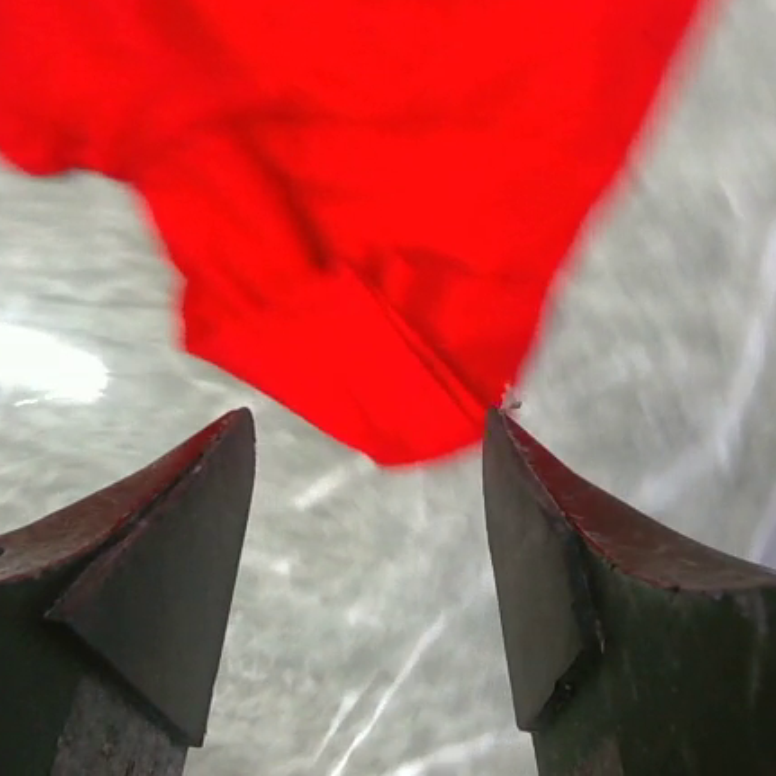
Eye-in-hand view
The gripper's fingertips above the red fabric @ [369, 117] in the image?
no

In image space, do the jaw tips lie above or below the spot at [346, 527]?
above

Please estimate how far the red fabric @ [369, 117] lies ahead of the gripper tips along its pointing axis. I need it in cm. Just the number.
15.2

